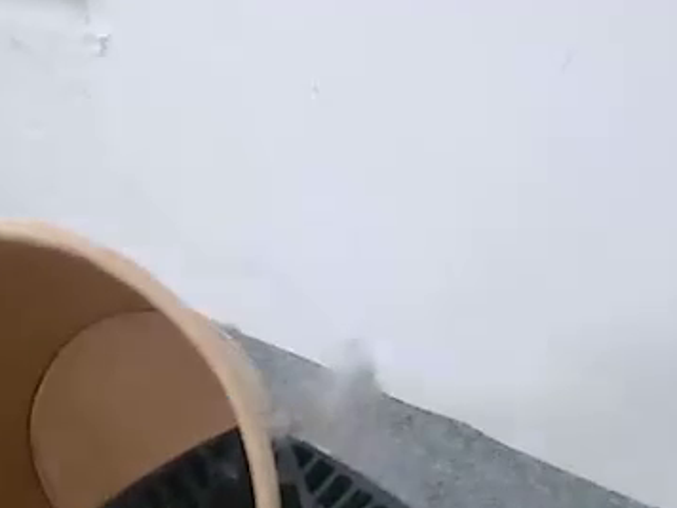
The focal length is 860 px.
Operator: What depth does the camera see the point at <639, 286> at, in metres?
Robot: About 0.375 m.
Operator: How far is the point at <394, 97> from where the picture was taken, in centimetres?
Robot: About 40.4 cm.
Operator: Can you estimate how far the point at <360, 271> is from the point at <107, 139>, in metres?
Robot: About 0.197 m.
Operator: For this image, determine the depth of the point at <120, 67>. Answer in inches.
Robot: About 20.0 in.
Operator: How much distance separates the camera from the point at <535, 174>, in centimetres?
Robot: About 38.0 cm.
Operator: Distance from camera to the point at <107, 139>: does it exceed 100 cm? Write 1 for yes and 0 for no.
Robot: 0
